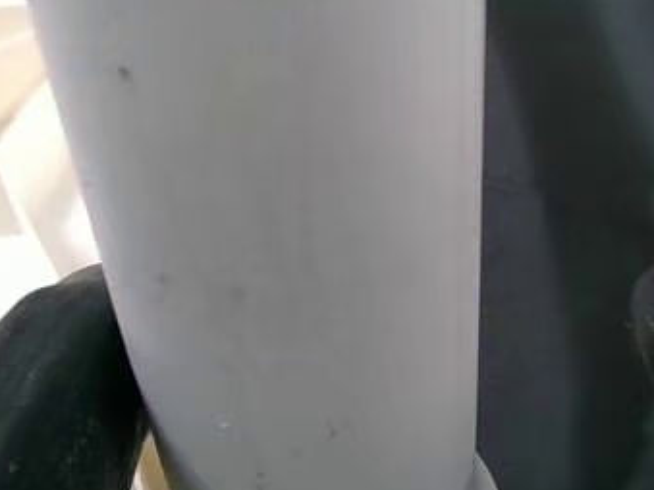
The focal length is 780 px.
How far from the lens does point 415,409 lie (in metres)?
0.070

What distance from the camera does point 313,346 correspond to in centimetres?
6.4

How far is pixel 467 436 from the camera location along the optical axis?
0.265 feet

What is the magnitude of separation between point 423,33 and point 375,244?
0.016m

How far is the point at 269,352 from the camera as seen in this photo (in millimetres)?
64

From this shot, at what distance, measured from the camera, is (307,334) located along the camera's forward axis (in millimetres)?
63

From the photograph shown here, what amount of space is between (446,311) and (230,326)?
0.019 meters

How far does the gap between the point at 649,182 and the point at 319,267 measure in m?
0.258

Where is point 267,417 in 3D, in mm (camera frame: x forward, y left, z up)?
(67, 5, -15)

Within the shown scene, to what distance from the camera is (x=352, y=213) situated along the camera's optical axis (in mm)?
59

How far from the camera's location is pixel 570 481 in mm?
188

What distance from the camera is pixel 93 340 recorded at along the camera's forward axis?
0.248ft

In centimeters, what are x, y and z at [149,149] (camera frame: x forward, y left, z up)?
(5.8, 1.3, 0.7)

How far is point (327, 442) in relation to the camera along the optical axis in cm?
6.9

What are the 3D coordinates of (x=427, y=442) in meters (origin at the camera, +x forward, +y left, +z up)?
(0.073, -0.009, -0.018)

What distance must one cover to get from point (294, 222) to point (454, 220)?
0.015m
